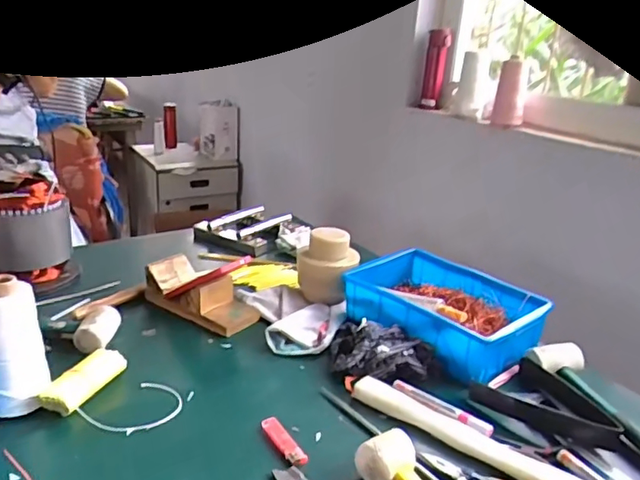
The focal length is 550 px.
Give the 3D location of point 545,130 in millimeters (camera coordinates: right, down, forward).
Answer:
(542, -264, 1325)

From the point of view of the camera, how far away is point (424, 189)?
70.16 inches

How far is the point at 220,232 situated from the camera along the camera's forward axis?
1257mm

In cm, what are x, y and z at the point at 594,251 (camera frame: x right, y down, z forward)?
(56.9, 2.4, 114.4)

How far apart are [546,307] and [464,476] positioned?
36.4 cm

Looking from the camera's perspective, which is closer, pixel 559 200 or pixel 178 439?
pixel 178 439

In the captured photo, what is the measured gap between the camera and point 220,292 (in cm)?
94.8

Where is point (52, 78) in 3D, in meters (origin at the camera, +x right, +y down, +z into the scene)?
(-0.587, -0.355, 1.211)

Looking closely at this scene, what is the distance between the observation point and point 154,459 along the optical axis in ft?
2.036

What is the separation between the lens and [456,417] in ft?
2.358

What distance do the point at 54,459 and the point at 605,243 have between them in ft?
3.311

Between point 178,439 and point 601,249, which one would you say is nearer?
point 178,439

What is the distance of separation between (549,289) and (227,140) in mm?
1890

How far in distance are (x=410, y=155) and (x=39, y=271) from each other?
119.0cm

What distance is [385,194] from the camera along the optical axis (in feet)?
6.463

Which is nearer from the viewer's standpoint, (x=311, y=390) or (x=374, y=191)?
(x=311, y=390)

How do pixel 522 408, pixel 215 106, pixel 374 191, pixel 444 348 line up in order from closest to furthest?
pixel 522 408 → pixel 444 348 → pixel 374 191 → pixel 215 106

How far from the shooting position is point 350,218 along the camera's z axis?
2.196 m

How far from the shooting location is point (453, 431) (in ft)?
2.239

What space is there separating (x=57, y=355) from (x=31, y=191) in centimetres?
31.2

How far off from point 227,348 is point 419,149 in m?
1.120

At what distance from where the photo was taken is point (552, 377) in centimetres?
79.3

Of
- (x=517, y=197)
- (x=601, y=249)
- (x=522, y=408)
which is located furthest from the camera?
(x=517, y=197)
